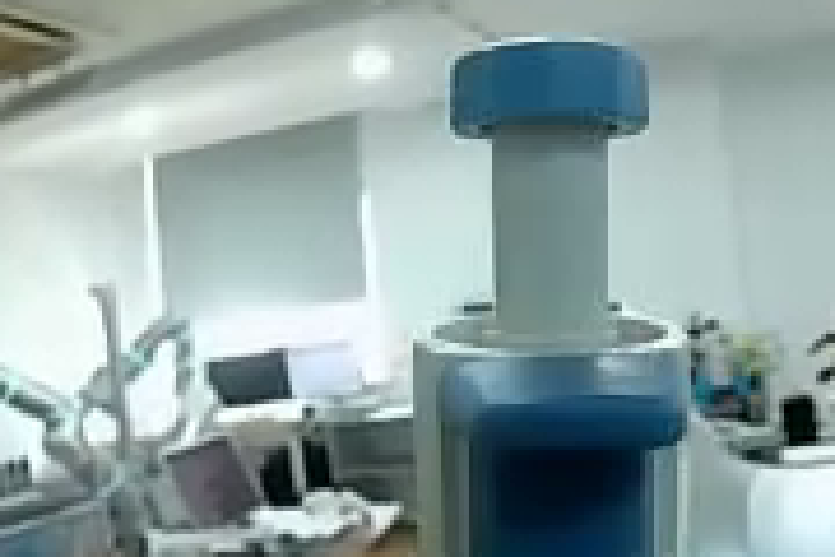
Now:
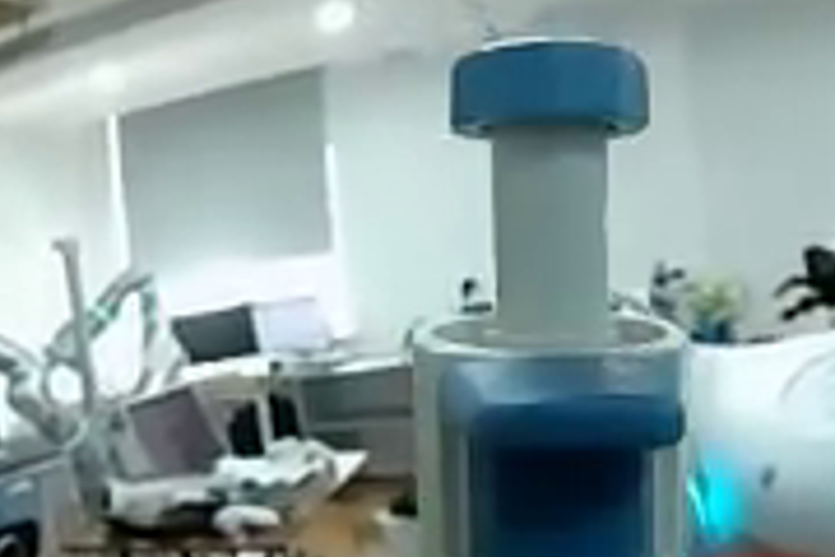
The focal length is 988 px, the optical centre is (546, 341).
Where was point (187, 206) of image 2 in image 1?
[223, 251]
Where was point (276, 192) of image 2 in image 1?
[311, 239]
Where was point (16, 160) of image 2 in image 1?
[52, 201]
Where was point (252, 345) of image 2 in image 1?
[285, 390]
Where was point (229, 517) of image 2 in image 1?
out of view
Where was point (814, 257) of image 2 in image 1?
out of view
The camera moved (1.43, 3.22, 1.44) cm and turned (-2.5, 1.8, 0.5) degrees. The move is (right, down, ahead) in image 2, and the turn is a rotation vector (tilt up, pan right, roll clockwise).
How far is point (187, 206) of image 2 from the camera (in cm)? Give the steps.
Match in image 1: (223, 251)
Lens distortion: too large to triangulate
Estimated depth ≈ 593.1 cm
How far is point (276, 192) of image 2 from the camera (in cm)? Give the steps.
Match in image 1: (311, 239)
Lens distortion: too large to triangulate
Estimated depth ≈ 576.5 cm
